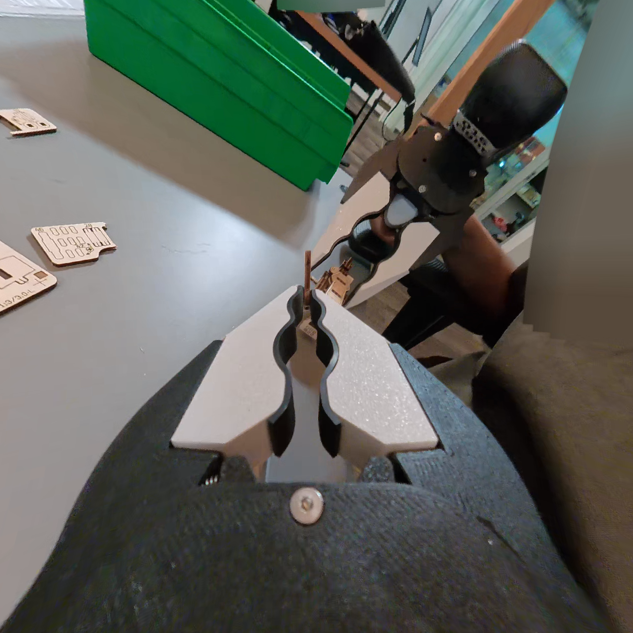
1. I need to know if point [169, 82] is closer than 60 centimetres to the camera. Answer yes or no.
yes
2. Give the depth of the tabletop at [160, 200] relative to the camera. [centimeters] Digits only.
22.3
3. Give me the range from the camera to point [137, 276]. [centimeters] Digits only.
17.6
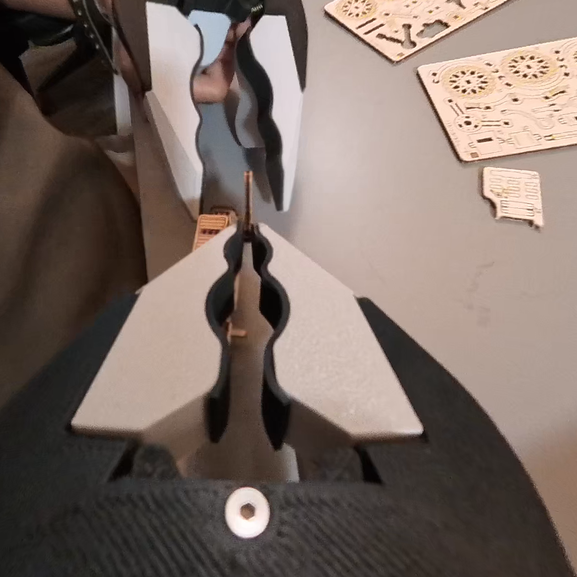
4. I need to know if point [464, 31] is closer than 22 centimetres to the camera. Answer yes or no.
no
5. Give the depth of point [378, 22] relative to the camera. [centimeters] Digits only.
28.5
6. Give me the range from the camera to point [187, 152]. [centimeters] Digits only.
16.6
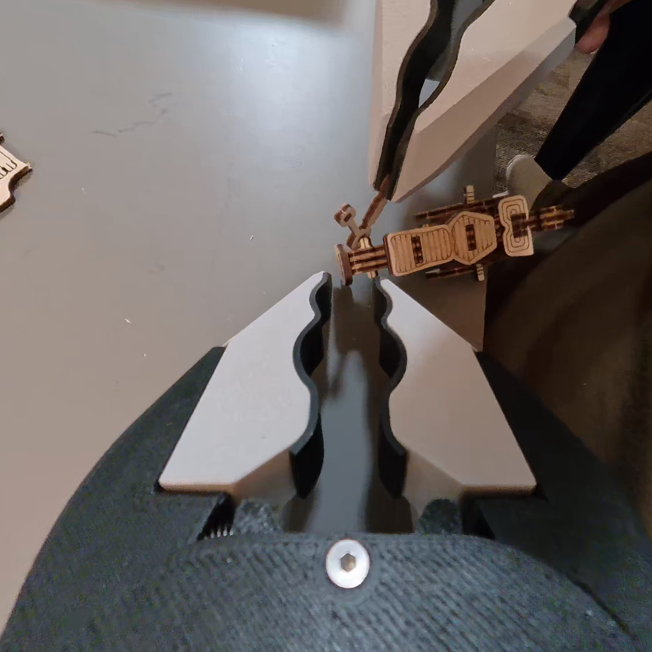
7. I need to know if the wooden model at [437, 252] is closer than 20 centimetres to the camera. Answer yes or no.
yes
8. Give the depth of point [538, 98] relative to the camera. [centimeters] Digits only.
110.2
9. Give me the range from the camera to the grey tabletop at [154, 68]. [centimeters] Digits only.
17.1
